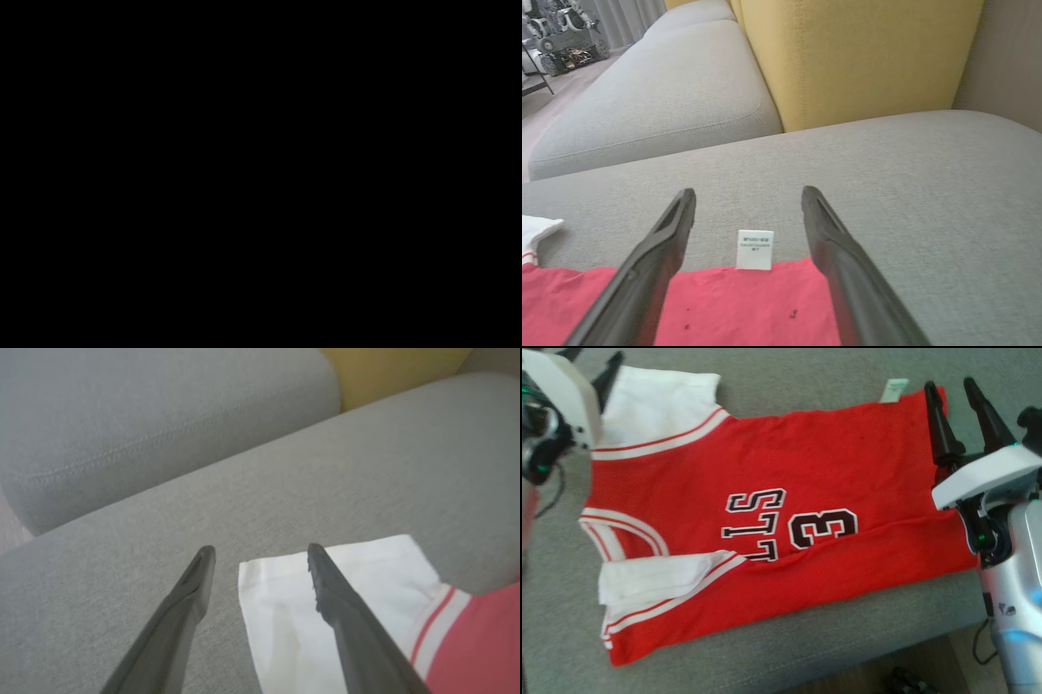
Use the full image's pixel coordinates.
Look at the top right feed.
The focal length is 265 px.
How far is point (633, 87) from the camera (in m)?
0.678
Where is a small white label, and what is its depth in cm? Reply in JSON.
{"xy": [754, 249], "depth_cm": 20.5}
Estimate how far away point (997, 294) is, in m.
0.166
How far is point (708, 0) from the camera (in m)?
2.292
